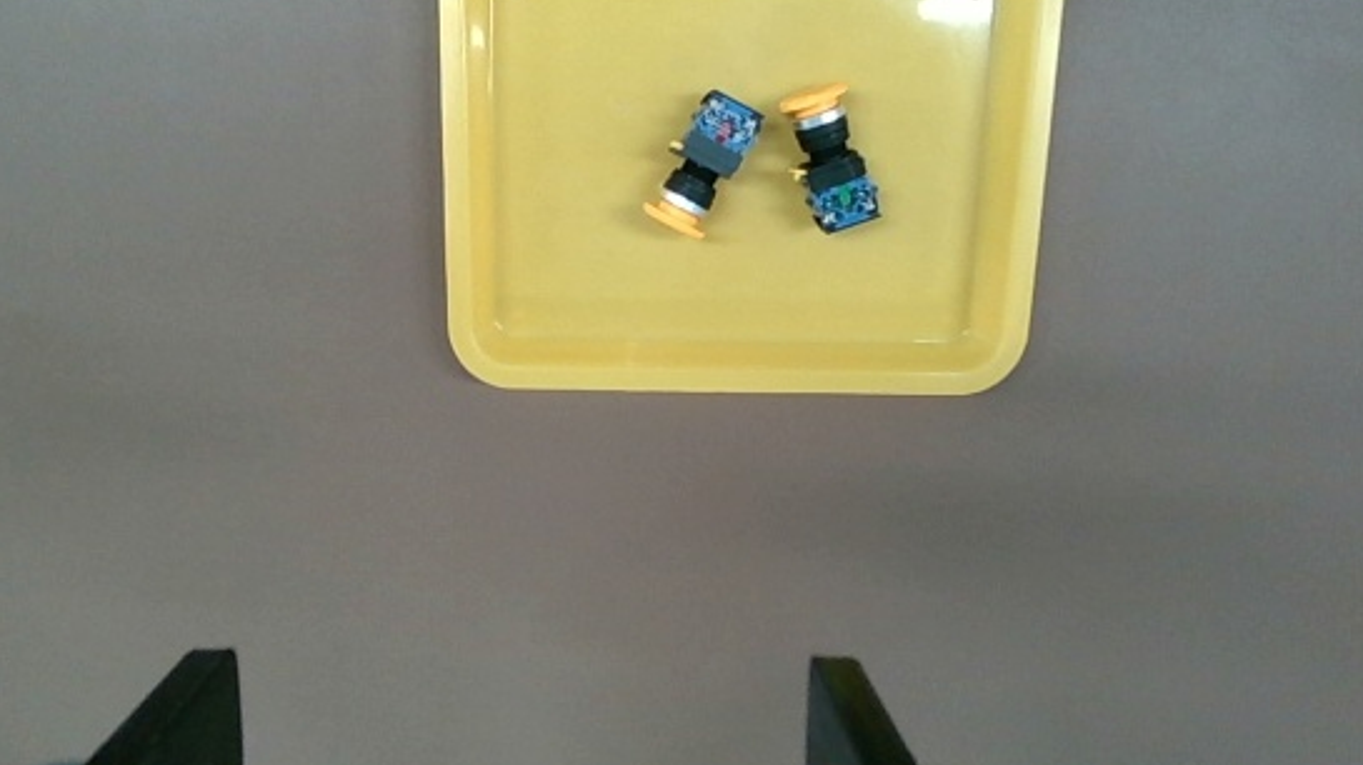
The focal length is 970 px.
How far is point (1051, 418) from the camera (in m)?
0.588
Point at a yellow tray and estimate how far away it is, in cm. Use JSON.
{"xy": [586, 21], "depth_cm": 54.9}
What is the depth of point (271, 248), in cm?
58.5
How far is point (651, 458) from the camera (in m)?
0.604
